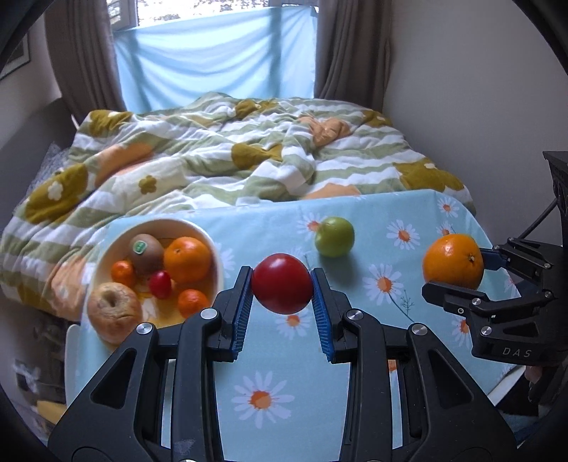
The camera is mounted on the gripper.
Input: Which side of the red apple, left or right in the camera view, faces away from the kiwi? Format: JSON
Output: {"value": "right"}
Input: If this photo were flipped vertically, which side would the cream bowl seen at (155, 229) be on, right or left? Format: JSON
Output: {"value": "left"}
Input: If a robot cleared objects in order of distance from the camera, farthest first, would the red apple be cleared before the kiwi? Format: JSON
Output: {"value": "no"}
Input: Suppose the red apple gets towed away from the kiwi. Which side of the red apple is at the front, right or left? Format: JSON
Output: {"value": "right"}
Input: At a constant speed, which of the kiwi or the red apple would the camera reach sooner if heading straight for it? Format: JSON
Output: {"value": "the red apple"}
